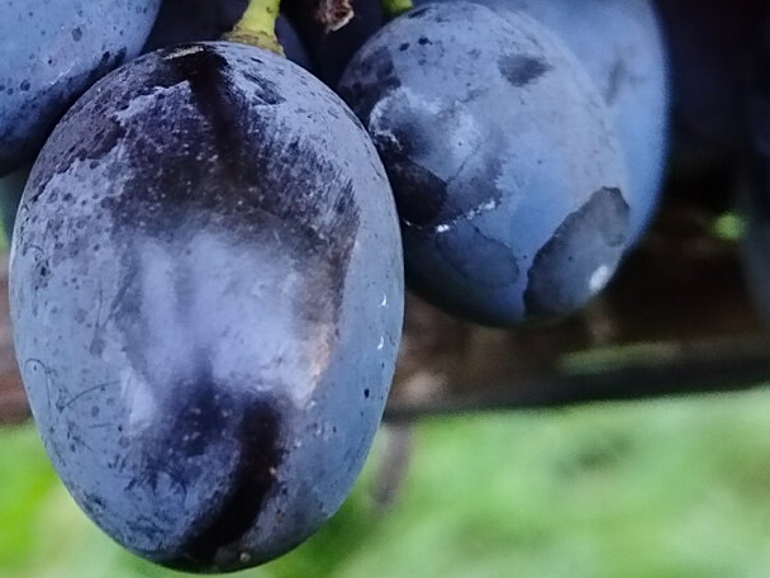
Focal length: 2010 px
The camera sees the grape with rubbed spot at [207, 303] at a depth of 9.8 centimetres.
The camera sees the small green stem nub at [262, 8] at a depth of 11.1 centimetres.
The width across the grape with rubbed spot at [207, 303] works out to 1.9 centimetres.
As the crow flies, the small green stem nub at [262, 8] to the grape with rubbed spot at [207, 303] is 2.0 centimetres.
